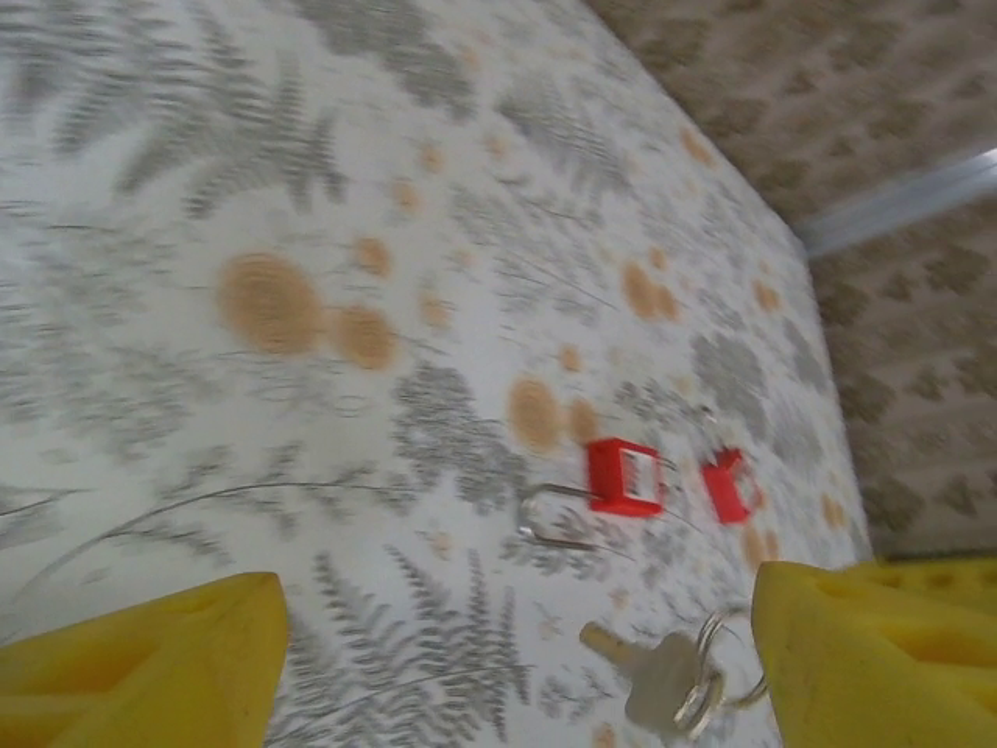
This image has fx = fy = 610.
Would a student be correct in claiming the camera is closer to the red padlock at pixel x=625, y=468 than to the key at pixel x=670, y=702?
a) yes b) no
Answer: b
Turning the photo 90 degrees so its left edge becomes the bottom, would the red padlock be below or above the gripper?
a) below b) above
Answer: b
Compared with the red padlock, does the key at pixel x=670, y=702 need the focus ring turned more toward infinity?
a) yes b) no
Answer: b
